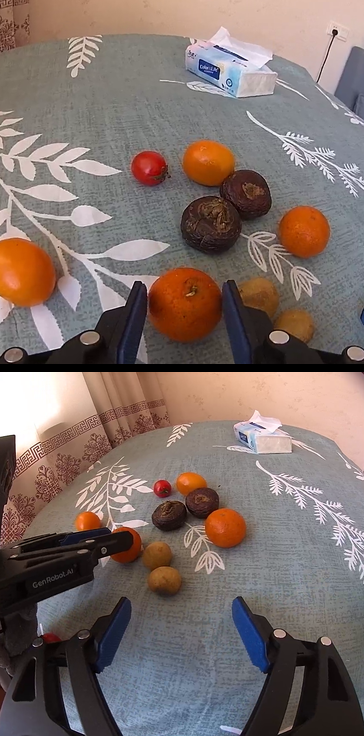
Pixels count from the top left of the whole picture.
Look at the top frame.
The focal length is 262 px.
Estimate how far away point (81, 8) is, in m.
0.745
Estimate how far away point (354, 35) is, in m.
1.054
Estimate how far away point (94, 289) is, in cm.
14.3
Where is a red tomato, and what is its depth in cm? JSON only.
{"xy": [149, 169], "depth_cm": 19.3}
